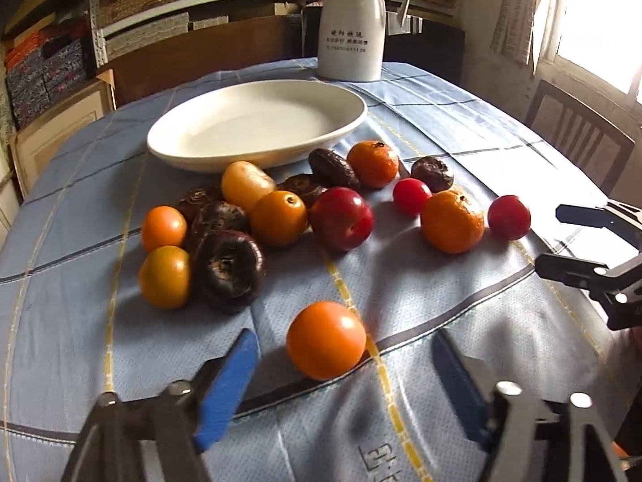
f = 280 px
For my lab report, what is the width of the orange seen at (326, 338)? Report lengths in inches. 1.4 inches
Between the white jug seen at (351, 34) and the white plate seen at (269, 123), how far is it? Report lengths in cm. 30.4 centimetres
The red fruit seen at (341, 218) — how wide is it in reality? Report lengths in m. 0.039 metres
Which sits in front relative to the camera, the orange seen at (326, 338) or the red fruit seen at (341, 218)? The orange
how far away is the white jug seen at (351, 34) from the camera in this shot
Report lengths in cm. 40.1 centimetres
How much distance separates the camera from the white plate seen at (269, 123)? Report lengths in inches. 12.0 inches
